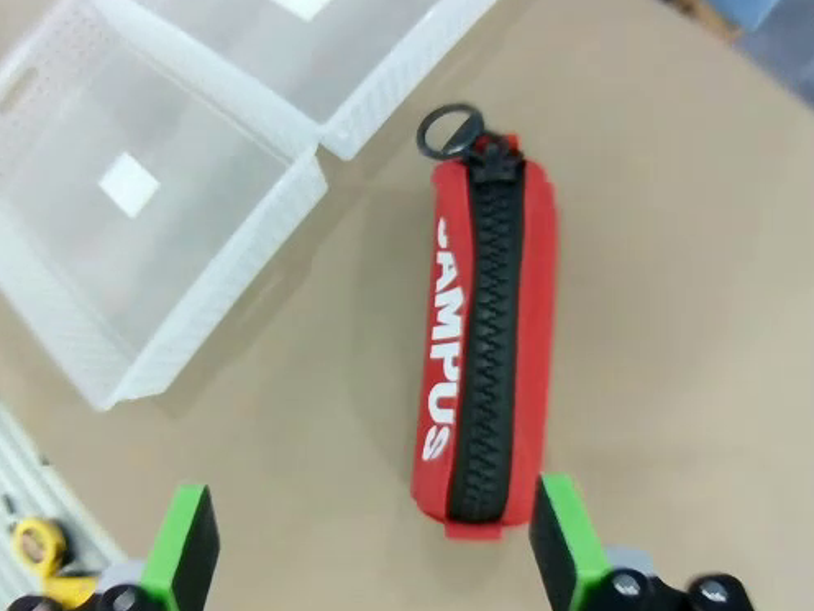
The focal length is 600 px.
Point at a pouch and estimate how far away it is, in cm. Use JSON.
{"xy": [488, 362], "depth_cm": 27.3}
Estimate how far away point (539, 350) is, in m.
0.303
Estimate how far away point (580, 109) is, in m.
0.379
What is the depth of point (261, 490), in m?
0.392
